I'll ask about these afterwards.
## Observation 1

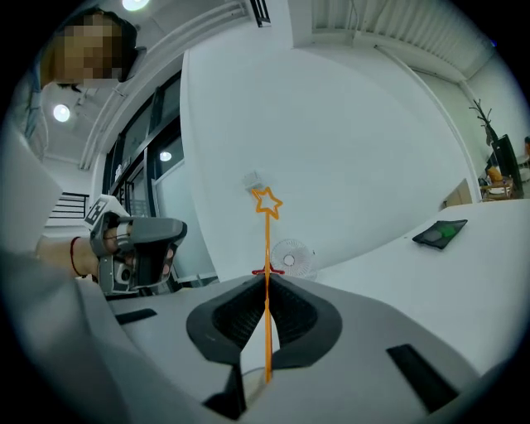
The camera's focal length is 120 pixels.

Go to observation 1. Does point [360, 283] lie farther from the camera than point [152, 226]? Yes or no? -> yes
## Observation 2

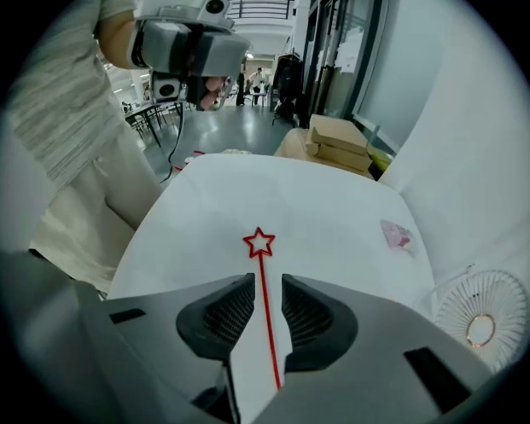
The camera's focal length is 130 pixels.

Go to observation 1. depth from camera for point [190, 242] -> From the lens, point [190, 242] is about 1.080 metres away.
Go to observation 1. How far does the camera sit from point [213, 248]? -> The range from the camera to point [213, 248] is 0.645 metres.
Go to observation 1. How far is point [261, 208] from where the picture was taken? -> Point [261, 208] lies at roughly 0.618 metres from the camera.
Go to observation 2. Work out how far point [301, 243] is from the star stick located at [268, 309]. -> distance from point [301, 243] to the star stick located at [268, 309] is roughly 0.101 metres
